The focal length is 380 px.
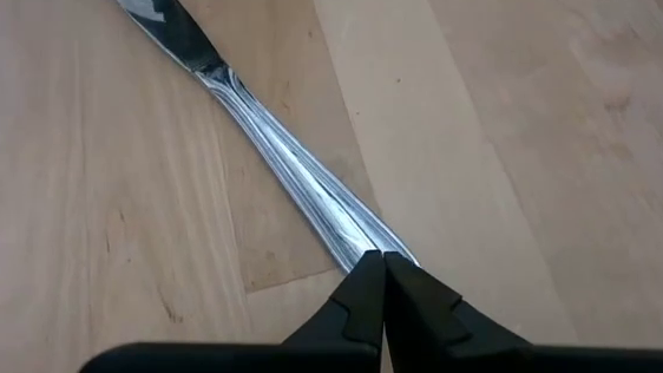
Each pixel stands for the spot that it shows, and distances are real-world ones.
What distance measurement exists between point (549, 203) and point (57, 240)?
15.8cm

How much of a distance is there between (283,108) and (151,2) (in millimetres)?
68

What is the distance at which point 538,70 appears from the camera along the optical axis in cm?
14.2

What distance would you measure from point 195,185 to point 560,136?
0.13 metres

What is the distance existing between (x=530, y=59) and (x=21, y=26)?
0.20 meters

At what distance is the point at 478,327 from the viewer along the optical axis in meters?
0.06

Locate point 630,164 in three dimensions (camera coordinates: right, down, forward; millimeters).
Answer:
(104, -8, 127)

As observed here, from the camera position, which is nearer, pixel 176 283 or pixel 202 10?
pixel 176 283

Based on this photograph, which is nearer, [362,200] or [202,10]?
[362,200]

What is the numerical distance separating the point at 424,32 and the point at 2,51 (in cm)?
16.0

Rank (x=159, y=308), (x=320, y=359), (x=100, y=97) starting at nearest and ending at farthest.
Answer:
(x=320, y=359)
(x=159, y=308)
(x=100, y=97)

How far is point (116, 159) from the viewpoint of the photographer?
0.429ft

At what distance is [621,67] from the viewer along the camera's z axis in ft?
0.46

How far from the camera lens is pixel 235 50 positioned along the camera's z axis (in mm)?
148

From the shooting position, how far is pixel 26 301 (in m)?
0.12

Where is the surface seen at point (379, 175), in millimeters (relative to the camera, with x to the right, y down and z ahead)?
(16, -4, 127)

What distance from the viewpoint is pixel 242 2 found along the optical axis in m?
0.16

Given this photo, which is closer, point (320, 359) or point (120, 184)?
point (320, 359)

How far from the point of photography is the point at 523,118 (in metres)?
0.13

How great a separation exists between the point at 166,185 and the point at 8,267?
5.2 cm

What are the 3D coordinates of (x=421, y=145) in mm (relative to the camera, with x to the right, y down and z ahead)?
(31, -14, 131)

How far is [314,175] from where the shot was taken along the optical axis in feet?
0.41

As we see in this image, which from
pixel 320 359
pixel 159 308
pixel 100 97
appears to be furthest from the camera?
pixel 100 97
